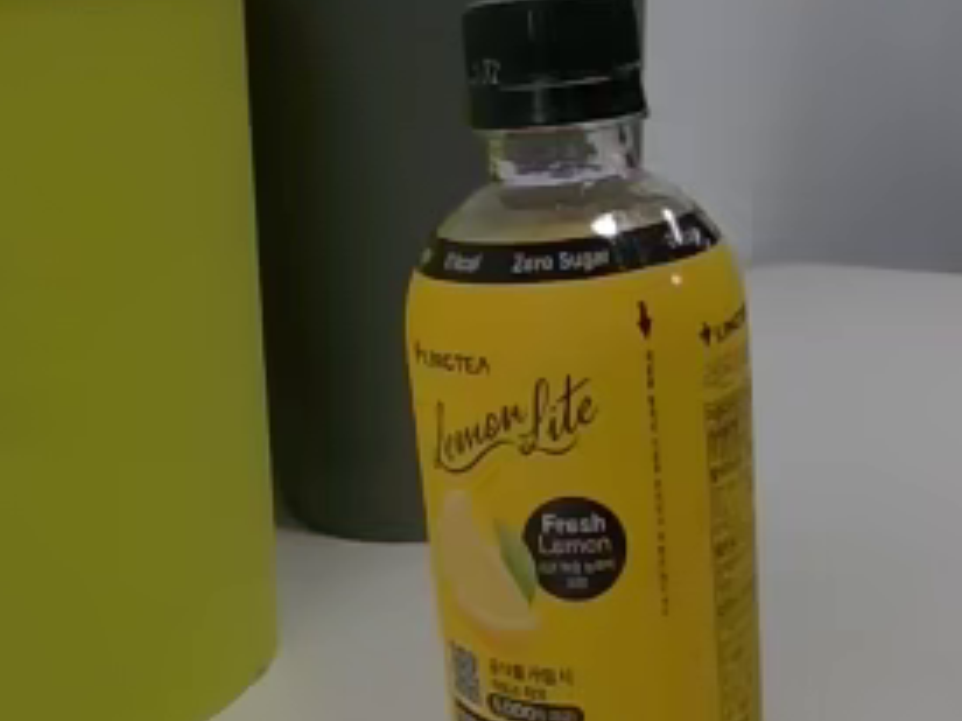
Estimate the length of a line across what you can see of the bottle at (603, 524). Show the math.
Real size: about 5.8 cm
Endpoints: (431, 535), (748, 515)
Size in pixels = sqrt((748 - 431)^2 + (535 - 515)^2) = 318 px
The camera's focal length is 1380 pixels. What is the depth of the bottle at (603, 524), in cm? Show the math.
Distance = focal length * real size / size in pixels = 1380 * 5.8 / 318 = 25.2 cm
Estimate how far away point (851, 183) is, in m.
1.016
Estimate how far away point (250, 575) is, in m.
0.450
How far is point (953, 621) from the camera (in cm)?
44.9
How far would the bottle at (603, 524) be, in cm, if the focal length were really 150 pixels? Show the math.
Distance = focal length * real size / size in pixels = 150 * 5.8 / 318 = 2.7 cm
